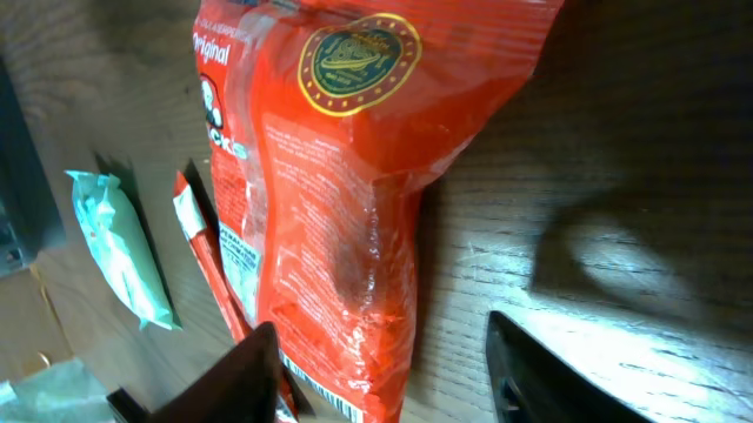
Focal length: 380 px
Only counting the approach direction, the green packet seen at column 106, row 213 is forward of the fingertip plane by 160 mm.
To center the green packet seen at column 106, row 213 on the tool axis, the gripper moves 182 mm to the left and 38 mm down.
